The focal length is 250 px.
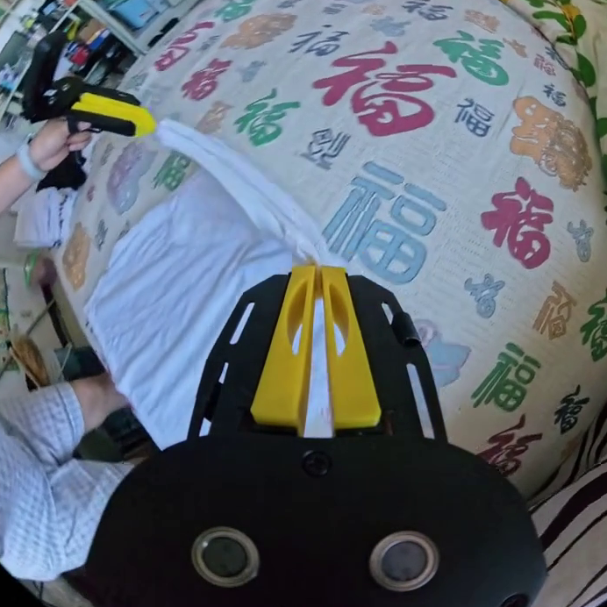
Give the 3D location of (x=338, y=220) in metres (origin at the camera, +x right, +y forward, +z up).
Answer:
(0.046, 0.319, 0.112)

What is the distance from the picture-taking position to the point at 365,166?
0.992ft

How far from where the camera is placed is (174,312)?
0.406 metres

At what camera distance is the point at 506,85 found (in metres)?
0.222

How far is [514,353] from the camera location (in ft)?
0.878

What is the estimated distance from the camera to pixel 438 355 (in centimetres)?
29.6

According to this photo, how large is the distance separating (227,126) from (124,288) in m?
0.384

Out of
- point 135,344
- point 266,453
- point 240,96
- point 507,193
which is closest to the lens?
point 266,453

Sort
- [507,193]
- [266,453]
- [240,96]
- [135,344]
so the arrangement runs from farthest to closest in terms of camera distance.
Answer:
[135,344]
[240,96]
[507,193]
[266,453]

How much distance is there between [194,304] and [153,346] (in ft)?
0.455

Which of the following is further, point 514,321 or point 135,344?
point 135,344

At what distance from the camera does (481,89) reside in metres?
0.238

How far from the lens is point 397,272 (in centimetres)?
30.3

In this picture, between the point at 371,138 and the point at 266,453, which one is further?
the point at 371,138

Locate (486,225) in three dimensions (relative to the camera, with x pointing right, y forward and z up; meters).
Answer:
(0.248, 0.266, 0.100)

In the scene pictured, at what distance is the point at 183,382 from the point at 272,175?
37.9 centimetres

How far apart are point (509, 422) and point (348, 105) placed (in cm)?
55.7

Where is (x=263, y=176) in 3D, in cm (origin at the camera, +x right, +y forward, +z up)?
(-6.4, 34.4, 19.2)

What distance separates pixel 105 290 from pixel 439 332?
2.179ft

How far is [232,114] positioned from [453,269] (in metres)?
0.457

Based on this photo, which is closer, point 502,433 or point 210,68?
point 502,433

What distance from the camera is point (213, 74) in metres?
0.379

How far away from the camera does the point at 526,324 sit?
0.852 ft
